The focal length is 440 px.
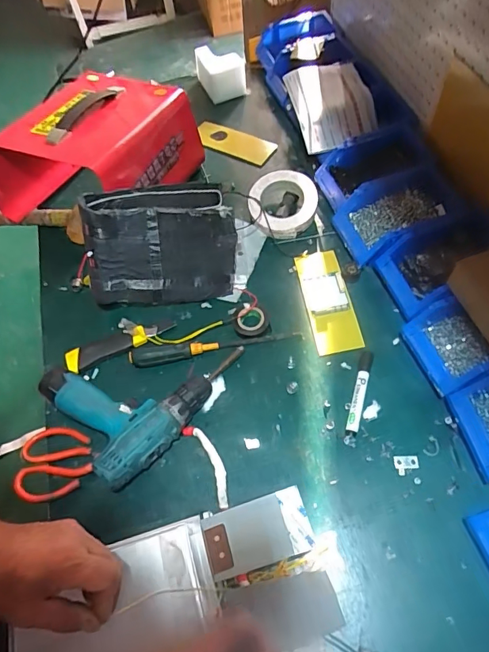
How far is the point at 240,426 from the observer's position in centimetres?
62.4

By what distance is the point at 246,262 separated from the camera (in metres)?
0.768

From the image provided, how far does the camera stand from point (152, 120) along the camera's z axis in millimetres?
767

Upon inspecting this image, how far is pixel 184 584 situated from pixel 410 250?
55.6cm

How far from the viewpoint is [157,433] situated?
1.889ft

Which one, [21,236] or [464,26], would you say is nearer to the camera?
[464,26]

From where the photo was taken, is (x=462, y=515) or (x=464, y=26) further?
(x=464, y=26)

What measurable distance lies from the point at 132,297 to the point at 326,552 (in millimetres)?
451

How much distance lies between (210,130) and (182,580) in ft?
2.817

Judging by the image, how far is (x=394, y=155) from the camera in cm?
86.0

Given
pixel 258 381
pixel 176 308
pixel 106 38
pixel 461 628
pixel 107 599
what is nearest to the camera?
pixel 107 599

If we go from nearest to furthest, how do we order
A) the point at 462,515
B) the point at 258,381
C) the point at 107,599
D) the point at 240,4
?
the point at 107,599 → the point at 462,515 → the point at 258,381 → the point at 240,4

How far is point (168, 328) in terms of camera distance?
0.704m

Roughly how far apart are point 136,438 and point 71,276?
1.158ft

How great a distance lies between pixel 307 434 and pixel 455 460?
193 millimetres

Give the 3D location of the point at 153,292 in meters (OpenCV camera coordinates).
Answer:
(-0.143, -0.054, 0.696)

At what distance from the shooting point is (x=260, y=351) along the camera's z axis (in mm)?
674

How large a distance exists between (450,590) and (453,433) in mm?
186

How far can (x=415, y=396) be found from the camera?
623 millimetres

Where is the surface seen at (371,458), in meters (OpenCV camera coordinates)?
(0.170, 0.176, 0.581)

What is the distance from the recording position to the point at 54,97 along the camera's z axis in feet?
2.544

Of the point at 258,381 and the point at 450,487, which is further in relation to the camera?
the point at 258,381

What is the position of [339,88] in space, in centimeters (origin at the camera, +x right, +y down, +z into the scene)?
(18.5, -46.3, 85.0)
